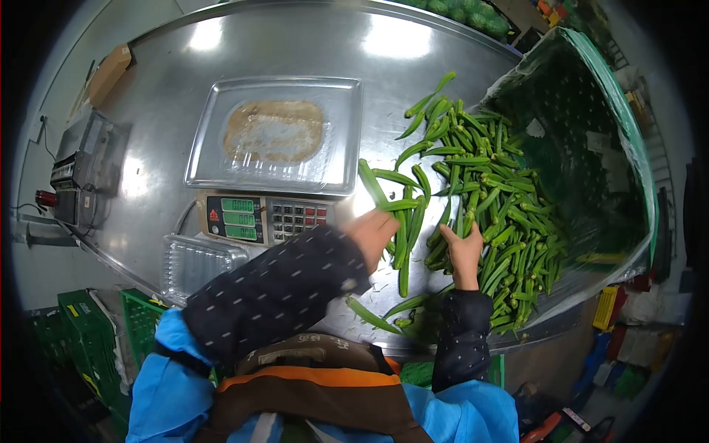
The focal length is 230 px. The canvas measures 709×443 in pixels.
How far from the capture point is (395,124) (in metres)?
0.522

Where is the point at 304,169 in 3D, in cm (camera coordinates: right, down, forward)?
(-8.9, -8.2, 37.7)

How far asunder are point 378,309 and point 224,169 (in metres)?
0.428

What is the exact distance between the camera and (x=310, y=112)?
15.10 inches

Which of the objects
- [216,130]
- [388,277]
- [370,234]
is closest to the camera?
[370,234]

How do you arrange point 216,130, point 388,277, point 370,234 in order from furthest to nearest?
point 388,277 > point 216,130 > point 370,234

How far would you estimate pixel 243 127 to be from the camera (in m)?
0.376

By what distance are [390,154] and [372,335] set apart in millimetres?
419

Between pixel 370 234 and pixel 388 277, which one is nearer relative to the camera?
pixel 370 234

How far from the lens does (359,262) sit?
26.0 centimetres

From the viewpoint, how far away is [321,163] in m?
0.381

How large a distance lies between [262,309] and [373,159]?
15.67 inches

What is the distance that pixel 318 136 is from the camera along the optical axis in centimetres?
38.5

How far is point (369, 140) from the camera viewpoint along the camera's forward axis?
51.0 cm

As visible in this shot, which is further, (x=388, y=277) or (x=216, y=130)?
(x=388, y=277)

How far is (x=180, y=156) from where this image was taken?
1.540ft

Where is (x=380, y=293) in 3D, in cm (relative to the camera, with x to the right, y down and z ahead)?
(5.2, 16.8, 47.6)

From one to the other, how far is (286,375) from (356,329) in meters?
0.290

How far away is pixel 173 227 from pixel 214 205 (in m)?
0.190

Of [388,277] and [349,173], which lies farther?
[388,277]

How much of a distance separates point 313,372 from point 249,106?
1.524ft

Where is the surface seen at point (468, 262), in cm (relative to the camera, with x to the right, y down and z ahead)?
(19.0, 7.8, 34.8)

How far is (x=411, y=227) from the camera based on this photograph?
0.484 meters
